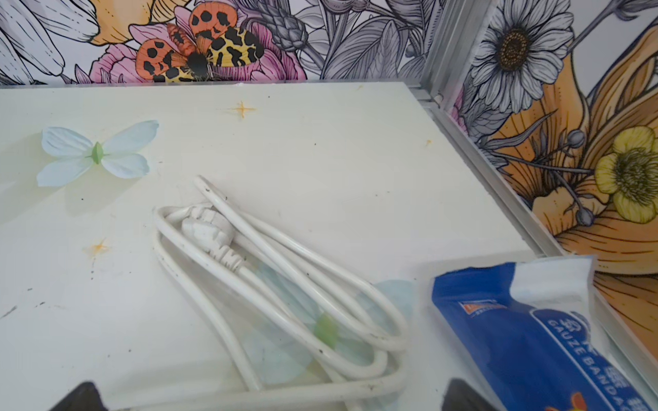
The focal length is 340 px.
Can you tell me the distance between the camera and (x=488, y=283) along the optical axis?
8.73 inches

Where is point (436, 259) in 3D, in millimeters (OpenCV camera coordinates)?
(74, 36, 266)

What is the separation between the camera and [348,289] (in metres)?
0.228

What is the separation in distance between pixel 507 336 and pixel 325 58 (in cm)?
36.2

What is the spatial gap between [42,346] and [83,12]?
1.101 feet

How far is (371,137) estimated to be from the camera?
36.0 centimetres

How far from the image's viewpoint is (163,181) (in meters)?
0.270

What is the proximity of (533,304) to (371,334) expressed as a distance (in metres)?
0.097

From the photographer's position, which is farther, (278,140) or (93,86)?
(93,86)

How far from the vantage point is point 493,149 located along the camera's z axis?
1.448ft

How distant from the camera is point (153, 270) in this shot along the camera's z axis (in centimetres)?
21.4

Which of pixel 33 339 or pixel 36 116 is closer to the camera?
pixel 33 339

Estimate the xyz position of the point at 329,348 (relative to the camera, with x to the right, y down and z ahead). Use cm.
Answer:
(-0.2, 7.0, 18.6)

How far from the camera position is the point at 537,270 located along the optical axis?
0.231 metres

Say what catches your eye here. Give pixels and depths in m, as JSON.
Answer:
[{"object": "blue gauze bandage packet", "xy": [559, 357], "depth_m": 0.189}]

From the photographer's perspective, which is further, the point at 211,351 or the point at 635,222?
the point at 635,222

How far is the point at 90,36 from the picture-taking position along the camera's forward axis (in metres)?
0.349

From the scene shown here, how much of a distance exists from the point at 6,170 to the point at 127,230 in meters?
0.132
